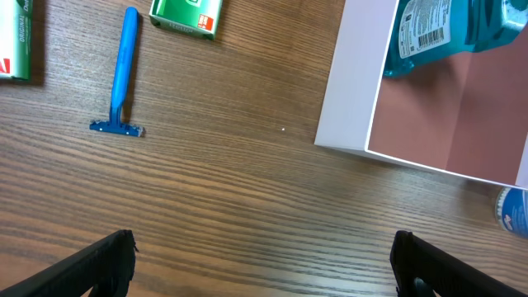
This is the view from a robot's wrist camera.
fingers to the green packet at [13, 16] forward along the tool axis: 158 mm
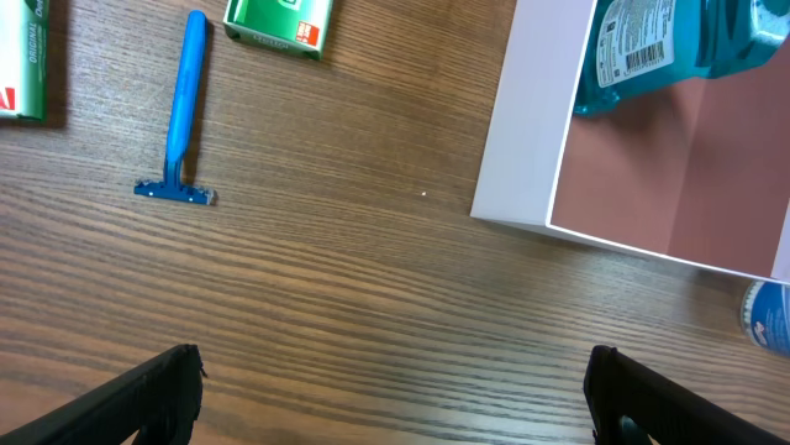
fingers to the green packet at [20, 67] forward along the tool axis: 149 mm
